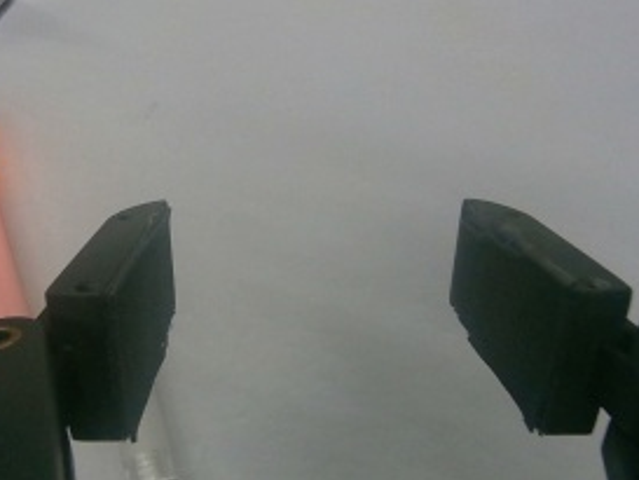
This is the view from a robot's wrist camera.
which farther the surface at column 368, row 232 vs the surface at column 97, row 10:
The surface at column 97, row 10
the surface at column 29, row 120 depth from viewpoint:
18.1 centimeters
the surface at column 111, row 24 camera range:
20.9 centimeters
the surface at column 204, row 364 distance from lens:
13.6 centimeters
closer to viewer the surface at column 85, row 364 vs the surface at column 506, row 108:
The surface at column 85, row 364
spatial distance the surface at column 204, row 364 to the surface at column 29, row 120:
11.8 centimeters
